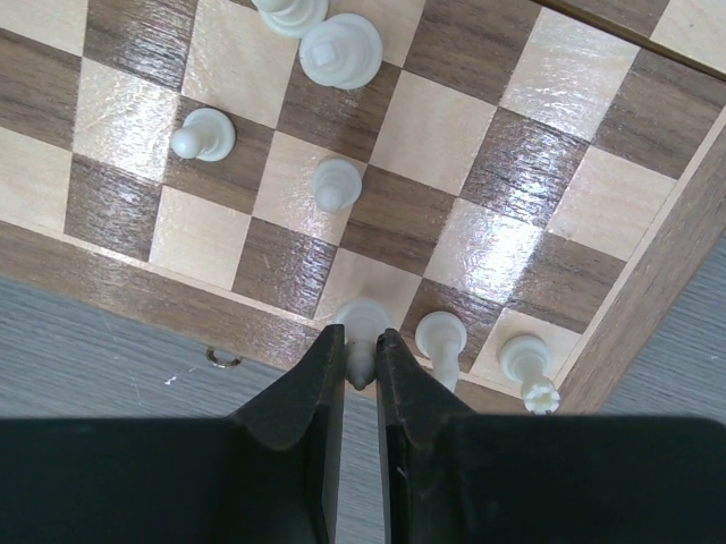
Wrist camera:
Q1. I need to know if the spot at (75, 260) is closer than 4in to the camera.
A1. No.

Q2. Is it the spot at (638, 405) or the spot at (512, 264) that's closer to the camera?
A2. spot at (512, 264)

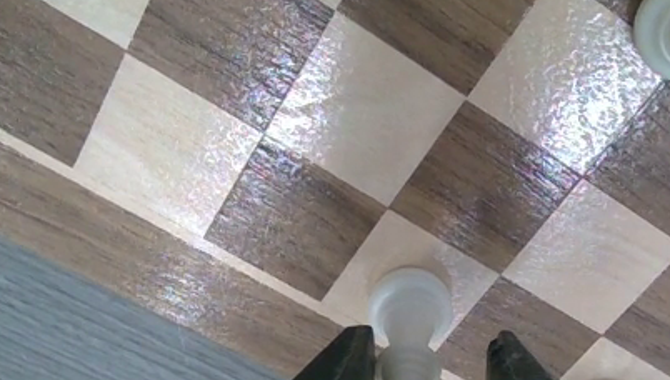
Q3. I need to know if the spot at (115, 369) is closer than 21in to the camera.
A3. Yes.

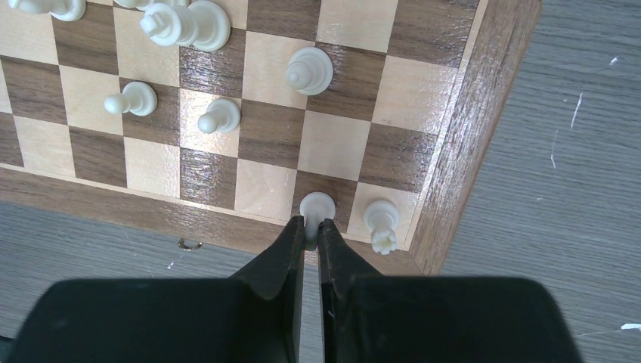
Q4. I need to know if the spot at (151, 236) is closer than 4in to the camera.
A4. No.

